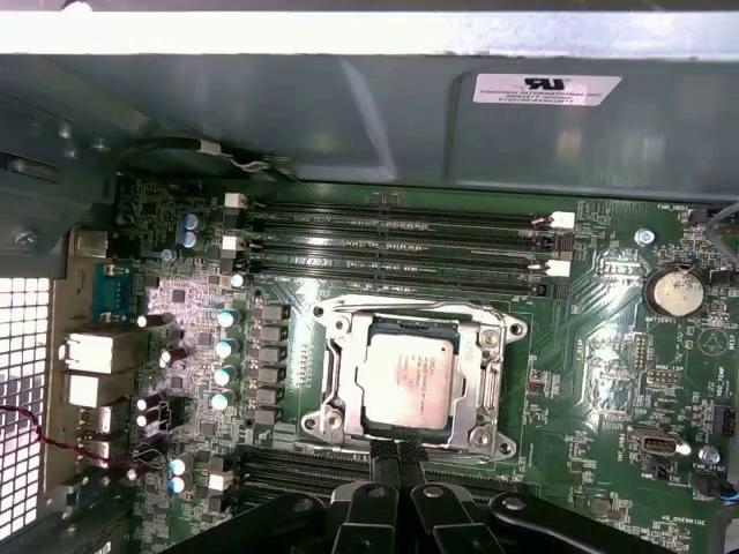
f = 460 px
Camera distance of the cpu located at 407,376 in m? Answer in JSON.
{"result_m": 0.211}
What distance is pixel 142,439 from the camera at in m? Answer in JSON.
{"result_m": 0.239}
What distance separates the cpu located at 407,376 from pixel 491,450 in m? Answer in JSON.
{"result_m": 0.051}
